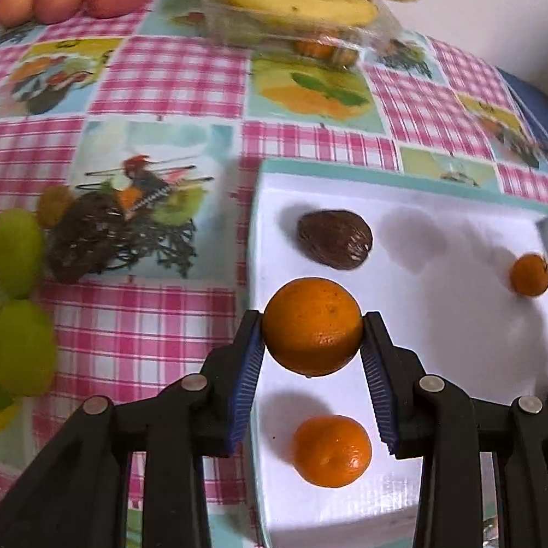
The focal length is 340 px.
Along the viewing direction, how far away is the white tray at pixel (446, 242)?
Estimated at 8.9 in.
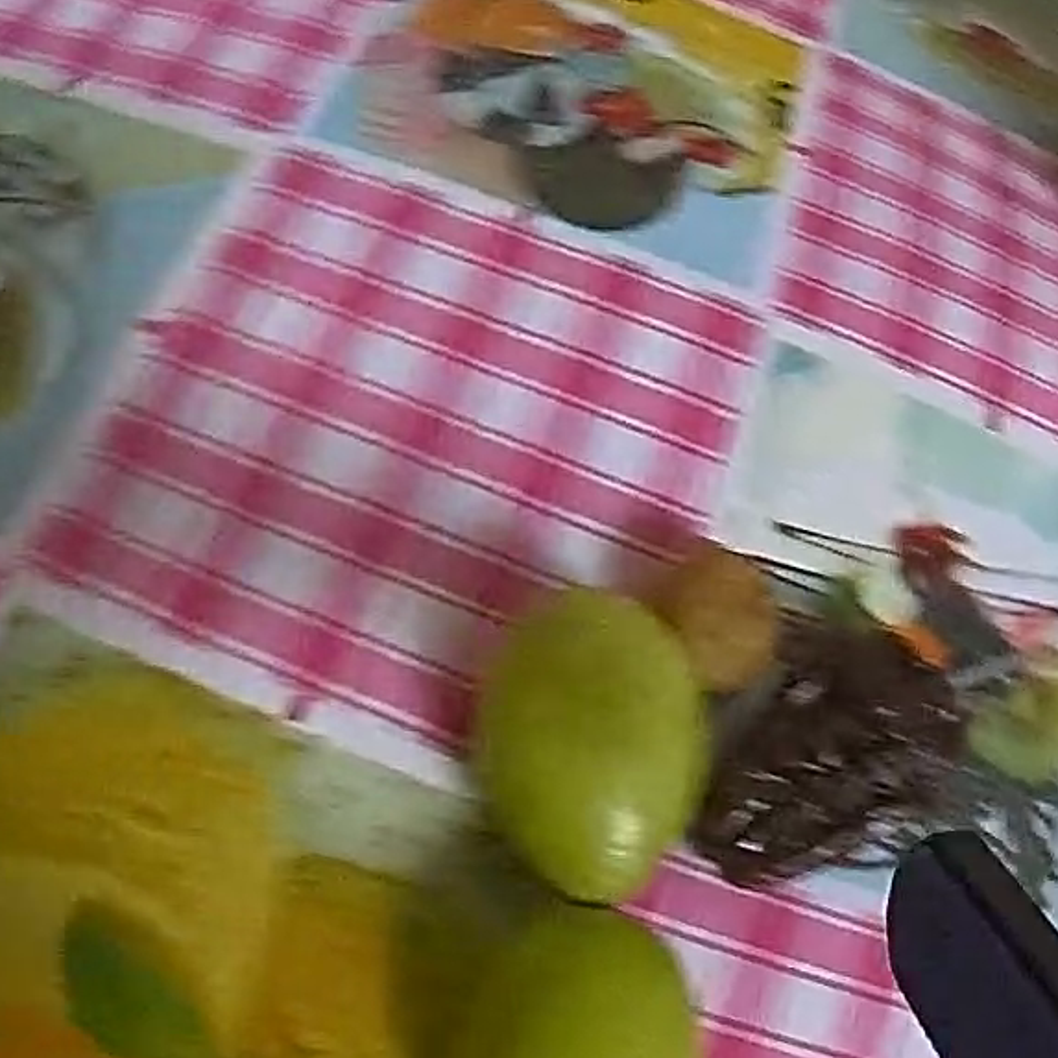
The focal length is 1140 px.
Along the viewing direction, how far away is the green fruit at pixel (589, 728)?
Estimated at 6.6 in.
